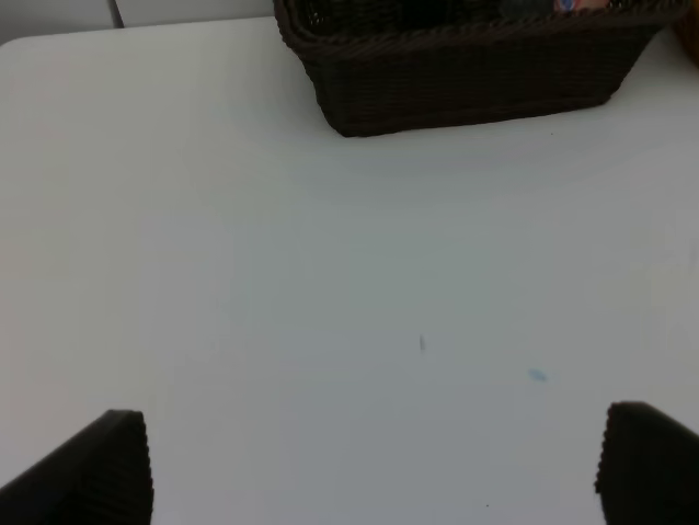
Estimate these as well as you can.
The spot at (313, 484) has a depth from the camera of 0.38 metres.
In this image, the spot at (387, 22) is behind the spot at (430, 479) by roughly 0.23 metres.
A straight line from the spot at (174, 349) to the spot at (339, 263) would be 0.12 metres long.
The spot at (339, 263) has a depth from the camera of 0.47 metres.
From where the picture was taken, the spot at (676, 95) is about 0.56 metres away.
The z-distance from the camera to the spot at (174, 349) is 0.43 metres.
